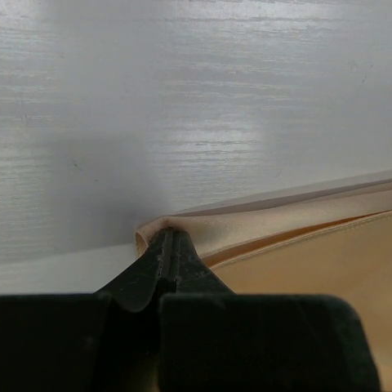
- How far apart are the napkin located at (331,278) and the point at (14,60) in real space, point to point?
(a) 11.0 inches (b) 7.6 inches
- b
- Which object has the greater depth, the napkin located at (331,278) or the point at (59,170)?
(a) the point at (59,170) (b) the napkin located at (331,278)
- b
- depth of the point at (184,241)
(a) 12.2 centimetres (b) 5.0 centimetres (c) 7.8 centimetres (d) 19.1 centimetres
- a
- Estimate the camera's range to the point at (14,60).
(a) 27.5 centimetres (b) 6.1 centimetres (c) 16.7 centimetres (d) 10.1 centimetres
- d
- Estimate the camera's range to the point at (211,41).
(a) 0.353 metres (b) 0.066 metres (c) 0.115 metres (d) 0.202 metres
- c
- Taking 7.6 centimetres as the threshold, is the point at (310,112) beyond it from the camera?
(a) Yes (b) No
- a
